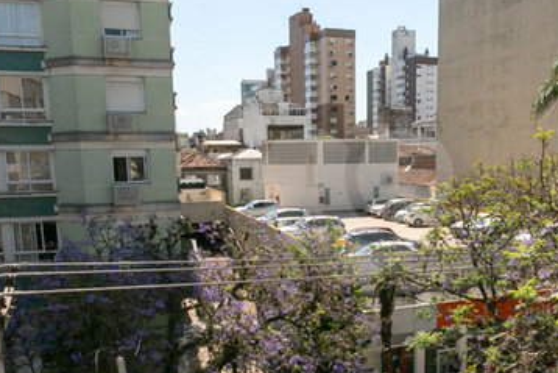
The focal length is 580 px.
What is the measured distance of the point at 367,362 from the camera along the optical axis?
15497 mm

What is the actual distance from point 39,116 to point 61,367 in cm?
882

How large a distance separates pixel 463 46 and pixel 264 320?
84.2ft

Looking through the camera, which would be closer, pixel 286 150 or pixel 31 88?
pixel 31 88

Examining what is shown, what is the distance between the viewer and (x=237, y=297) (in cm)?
1483

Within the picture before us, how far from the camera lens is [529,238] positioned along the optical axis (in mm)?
13502

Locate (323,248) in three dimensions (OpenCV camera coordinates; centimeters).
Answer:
(128, 173, 1587)

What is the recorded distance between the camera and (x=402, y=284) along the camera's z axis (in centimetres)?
1472

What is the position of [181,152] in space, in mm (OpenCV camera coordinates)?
(-7527, -2646, 48724)

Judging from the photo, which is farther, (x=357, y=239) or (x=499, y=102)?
(x=499, y=102)

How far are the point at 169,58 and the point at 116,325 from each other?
889cm

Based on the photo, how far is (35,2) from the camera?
17.5 metres

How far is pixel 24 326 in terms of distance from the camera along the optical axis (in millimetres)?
11692

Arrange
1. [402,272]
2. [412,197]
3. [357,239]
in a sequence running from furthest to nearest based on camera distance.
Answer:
[412,197]
[357,239]
[402,272]

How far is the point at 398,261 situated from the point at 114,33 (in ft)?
33.6

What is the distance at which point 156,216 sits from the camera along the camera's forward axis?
1794 cm

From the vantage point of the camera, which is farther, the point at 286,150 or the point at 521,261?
the point at 286,150

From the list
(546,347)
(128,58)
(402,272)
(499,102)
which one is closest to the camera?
(546,347)

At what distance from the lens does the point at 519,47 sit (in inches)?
1118

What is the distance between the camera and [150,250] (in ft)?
47.7

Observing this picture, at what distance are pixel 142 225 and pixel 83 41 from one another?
5344mm

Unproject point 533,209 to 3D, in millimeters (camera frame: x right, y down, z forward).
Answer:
(5298, 494, 11505)

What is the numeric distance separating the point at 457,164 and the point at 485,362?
24272 millimetres
